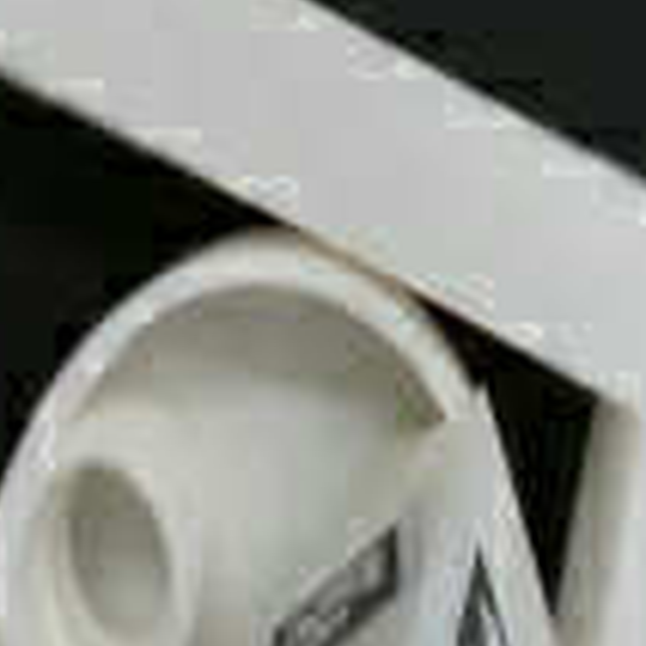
What is the direct line distance between the spot at (557, 545) and the spot at (338, 618) in millimetres? No need to be exact. -> ~74 millimeters
What is the direct line distance between the spot at (350, 630) and the spot at (167, 143) in millimetres? No need to be exact. -> ~60 millimeters
What is the direct line distance between the spot at (222, 393) and the spot at (216, 417) in millimetres? No need to be exact. -> ~3 millimeters
